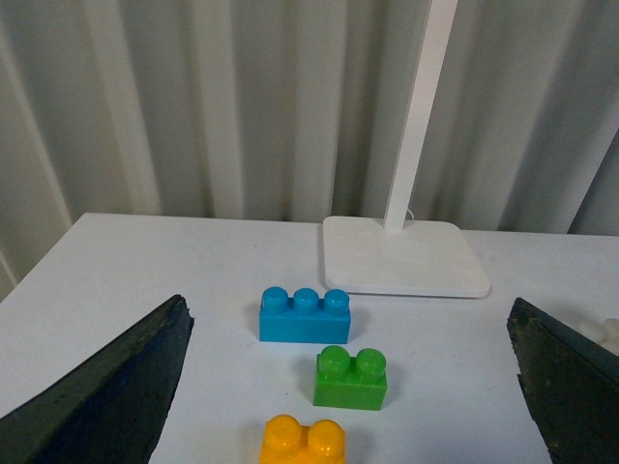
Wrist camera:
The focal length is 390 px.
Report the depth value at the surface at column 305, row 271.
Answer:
That's 0.543 m.
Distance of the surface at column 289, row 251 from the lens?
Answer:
0.579 m or so.
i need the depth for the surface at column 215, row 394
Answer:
The surface at column 215, row 394 sits about 0.369 m away.
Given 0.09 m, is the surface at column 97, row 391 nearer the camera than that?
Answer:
Yep
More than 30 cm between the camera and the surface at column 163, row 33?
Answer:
Yep
